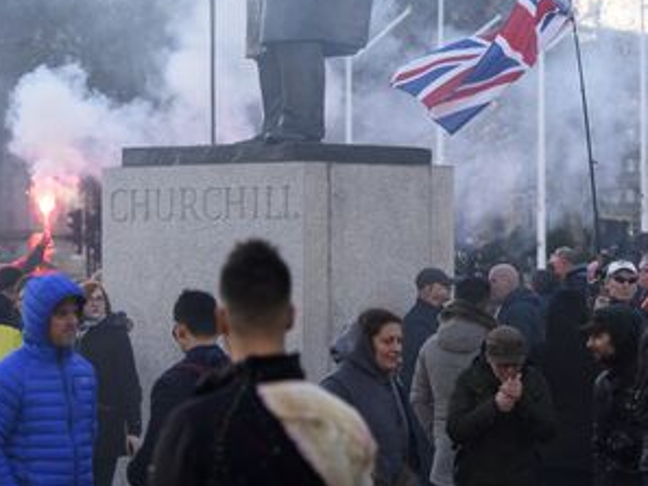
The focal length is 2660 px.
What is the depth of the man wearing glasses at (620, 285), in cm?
1345.3
